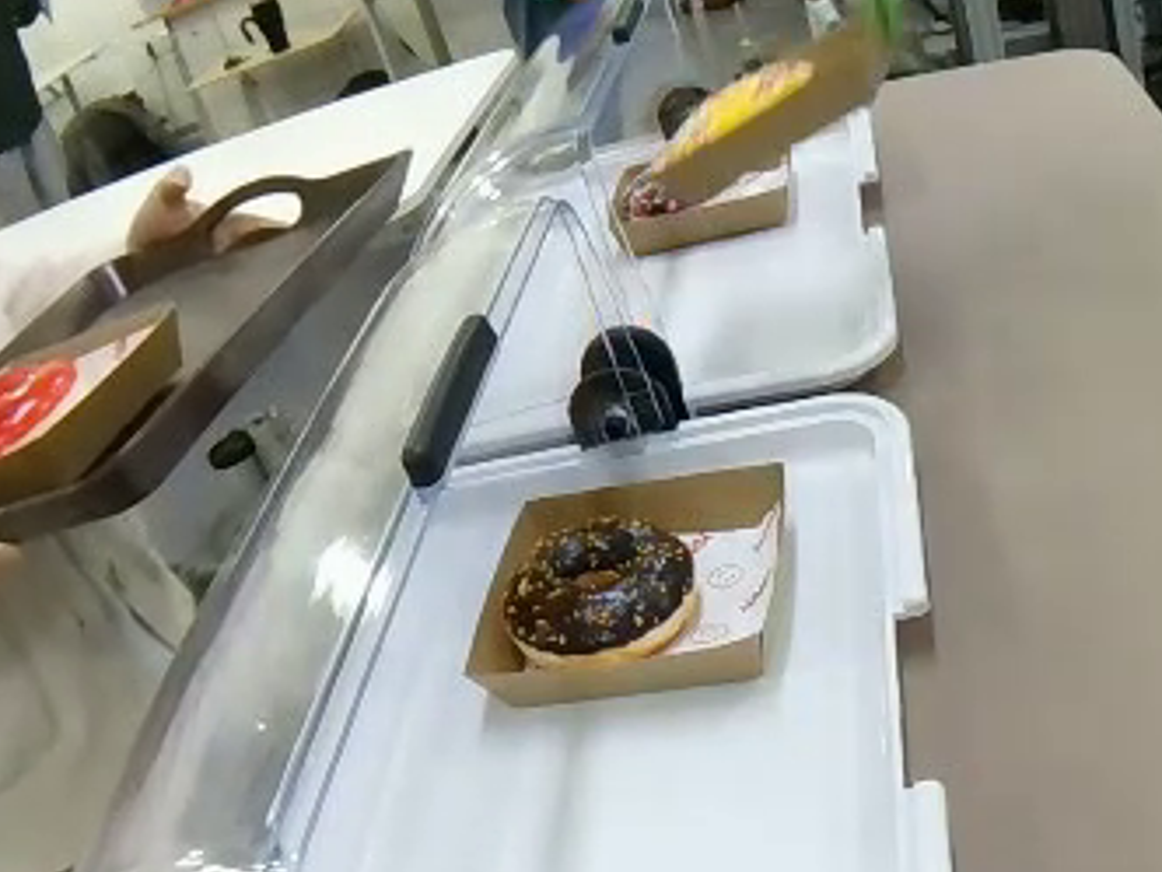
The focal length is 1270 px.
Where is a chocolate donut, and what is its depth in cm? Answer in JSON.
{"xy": [603, 590], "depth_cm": 58.8}
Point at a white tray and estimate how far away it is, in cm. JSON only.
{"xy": [712, 866], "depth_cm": 48.3}
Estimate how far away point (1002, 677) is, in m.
0.529
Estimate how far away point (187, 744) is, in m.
0.342
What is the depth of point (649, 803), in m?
0.516
